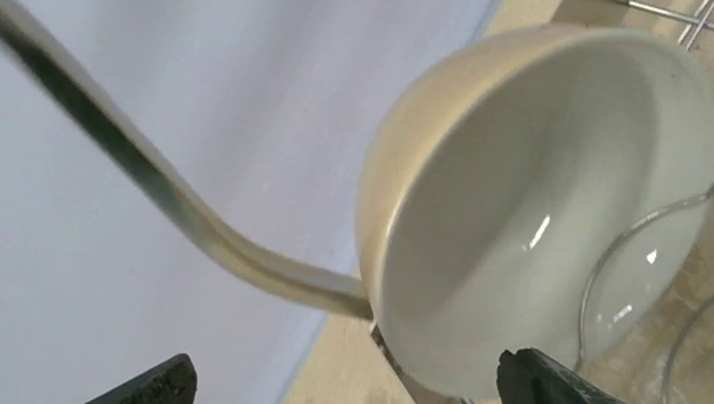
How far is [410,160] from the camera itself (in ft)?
0.462

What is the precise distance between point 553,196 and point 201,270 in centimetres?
26.6

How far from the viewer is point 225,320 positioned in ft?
1.349

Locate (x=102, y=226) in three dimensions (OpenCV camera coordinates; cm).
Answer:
(-14.8, 1.5, 35.6)

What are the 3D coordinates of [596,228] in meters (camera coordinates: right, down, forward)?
(0.079, 0.009, 0.191)

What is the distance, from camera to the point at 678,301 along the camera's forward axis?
21.7cm

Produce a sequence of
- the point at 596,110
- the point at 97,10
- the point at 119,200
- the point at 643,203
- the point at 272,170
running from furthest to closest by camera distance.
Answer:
the point at 272,170, the point at 119,200, the point at 97,10, the point at 643,203, the point at 596,110

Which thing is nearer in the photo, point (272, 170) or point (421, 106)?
point (421, 106)

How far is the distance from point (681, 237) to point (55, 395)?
1.243ft

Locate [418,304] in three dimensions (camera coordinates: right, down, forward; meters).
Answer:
(0.017, 0.028, 0.162)

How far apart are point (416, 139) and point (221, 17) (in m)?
0.234

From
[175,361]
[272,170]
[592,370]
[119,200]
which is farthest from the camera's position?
[272,170]

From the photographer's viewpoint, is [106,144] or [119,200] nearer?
[106,144]

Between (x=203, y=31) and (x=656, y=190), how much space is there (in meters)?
0.255

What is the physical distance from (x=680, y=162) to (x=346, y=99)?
0.788 feet

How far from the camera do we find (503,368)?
15.1 cm

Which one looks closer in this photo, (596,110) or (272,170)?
(596,110)

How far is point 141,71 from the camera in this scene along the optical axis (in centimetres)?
33.7

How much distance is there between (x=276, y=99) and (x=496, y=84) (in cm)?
25.4

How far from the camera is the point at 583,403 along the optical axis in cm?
10.1

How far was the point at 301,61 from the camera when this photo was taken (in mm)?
366

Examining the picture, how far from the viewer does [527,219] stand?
0.189 metres

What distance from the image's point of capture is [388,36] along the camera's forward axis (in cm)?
37.8
